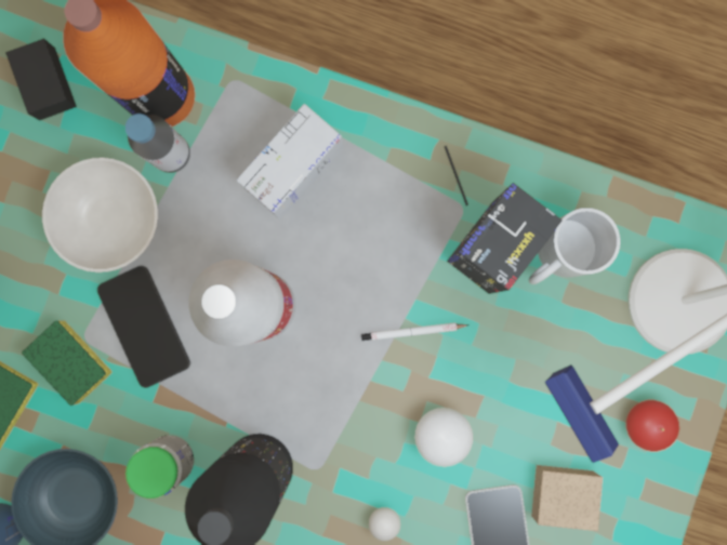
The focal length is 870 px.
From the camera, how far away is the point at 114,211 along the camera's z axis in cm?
111.4

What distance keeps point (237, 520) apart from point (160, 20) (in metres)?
0.659

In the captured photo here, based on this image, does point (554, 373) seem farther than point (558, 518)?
No

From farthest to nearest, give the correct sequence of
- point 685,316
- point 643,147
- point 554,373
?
point 643,147 > point 685,316 > point 554,373

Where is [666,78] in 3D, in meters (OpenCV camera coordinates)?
(0.644, -0.412, 1.830)

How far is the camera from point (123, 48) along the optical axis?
869 mm

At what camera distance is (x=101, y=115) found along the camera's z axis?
1.126 m

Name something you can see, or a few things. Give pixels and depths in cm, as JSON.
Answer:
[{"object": "box", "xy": [567, 497], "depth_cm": 105.0}, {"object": "pen", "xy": [411, 331], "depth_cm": 109.8}, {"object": "bottle", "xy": [127, 58], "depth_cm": 87.9}]

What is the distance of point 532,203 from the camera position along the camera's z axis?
3.104 feet

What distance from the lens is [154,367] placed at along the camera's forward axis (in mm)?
1100

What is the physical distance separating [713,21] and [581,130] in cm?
37.0

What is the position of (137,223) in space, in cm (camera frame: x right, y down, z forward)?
(-28.8, -6.3, 111.2)

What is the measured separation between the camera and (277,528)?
109.7 cm

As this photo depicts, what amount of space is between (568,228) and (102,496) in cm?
68.2

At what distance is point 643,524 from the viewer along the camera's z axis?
1093mm

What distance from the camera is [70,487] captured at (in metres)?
1.098

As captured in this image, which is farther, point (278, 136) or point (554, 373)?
point (278, 136)

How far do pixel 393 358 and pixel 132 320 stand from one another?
0.334m
